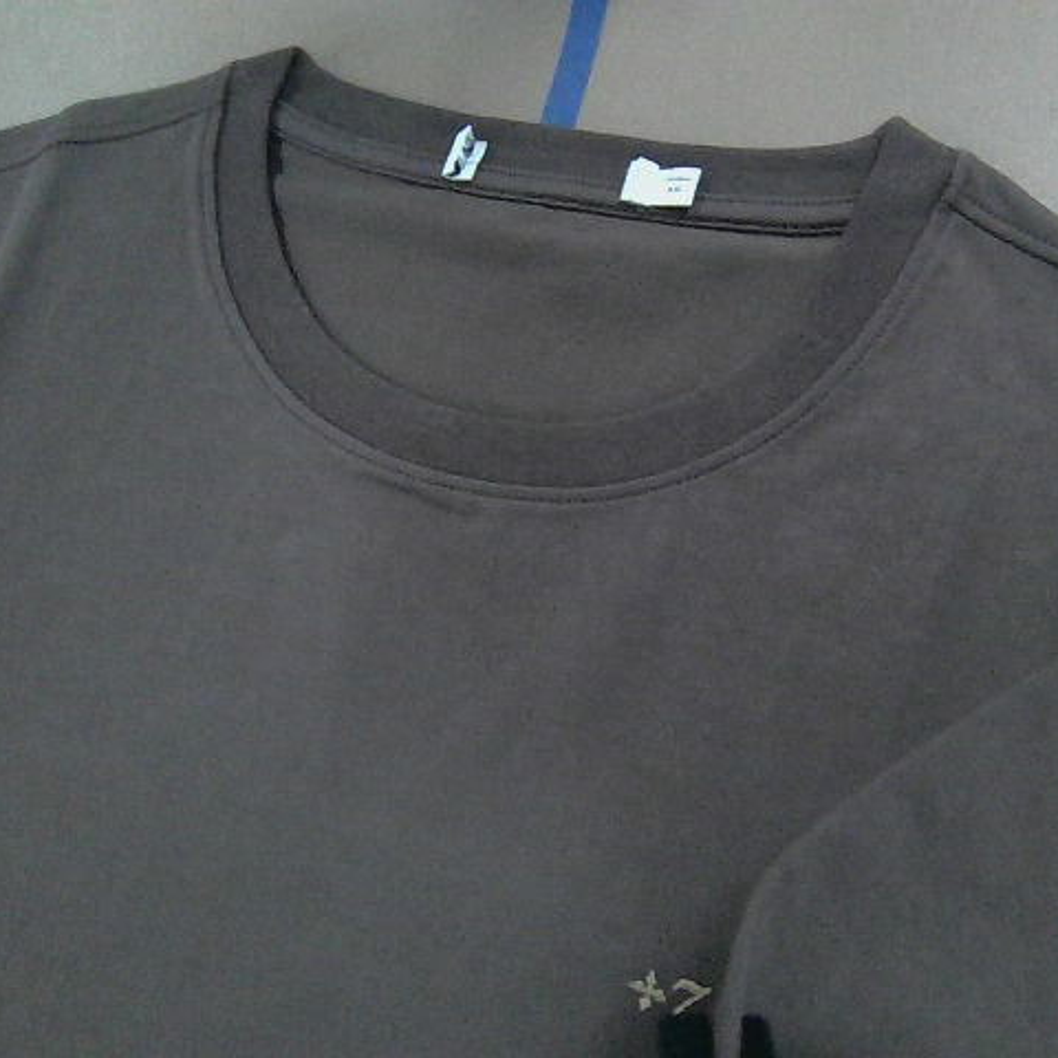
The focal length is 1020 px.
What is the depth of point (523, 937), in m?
0.220
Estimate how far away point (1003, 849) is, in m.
0.209
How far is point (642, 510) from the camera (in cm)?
24.2
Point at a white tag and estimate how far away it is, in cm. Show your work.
Position in the image: (651, 186)
Endpoints: (627, 178), (694, 191)
Apparent size = sqrt((694 - 627)^2 + (191 - 178)^2) = 68 px
Physical size ≈ 1.8 cm
Distance from the camera = focal length * physical size / apparent size = 1020 * 1.8 / 68 = 27.0 cm
